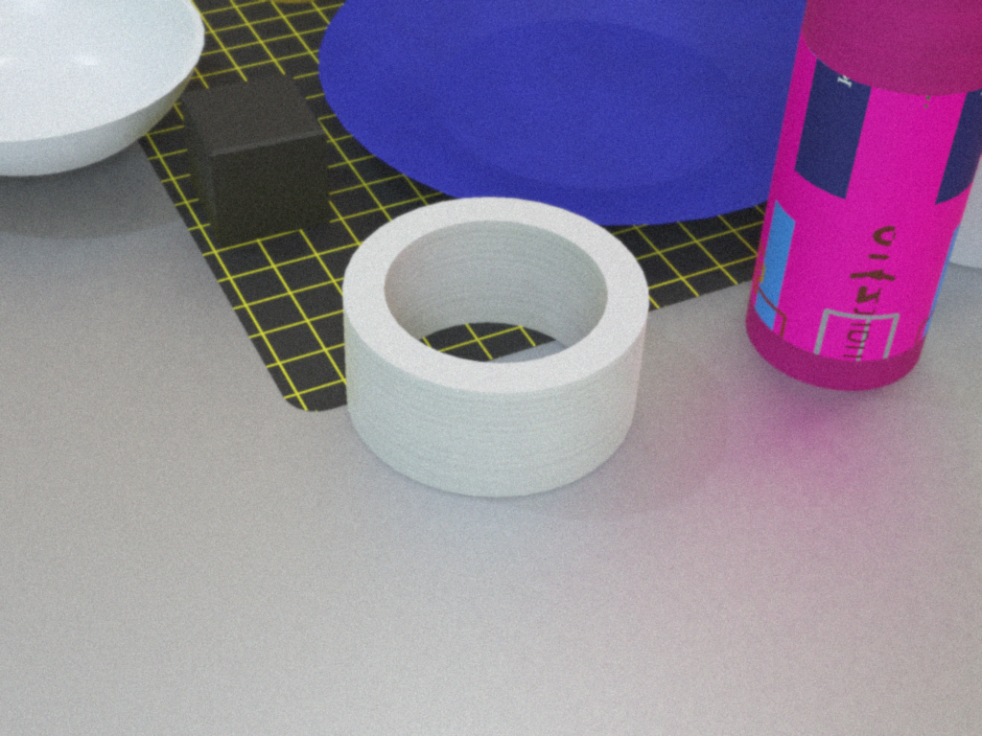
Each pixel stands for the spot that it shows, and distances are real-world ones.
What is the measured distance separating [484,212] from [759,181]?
5.33 inches

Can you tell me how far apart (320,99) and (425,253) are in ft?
0.567

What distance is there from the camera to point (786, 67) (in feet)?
2.291

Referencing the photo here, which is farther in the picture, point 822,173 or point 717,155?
point 717,155

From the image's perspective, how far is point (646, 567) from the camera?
0.493 m

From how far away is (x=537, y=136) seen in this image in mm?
665

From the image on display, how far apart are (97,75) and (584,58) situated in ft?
0.729

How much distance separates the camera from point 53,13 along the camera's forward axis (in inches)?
27.25

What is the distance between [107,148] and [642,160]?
222mm

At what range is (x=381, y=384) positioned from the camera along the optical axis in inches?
19.67

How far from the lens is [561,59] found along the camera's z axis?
2.338 feet

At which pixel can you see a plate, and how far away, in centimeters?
[571,99], 68.8 centimeters

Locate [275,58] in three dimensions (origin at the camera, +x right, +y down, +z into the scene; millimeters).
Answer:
(-100, -144, 712)

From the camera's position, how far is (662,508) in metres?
0.512

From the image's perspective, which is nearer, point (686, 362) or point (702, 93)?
point (686, 362)

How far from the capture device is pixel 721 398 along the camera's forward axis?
0.553m

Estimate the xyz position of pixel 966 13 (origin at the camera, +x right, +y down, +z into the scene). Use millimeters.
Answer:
(142, -106, 458)

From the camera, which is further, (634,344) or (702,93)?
(702,93)
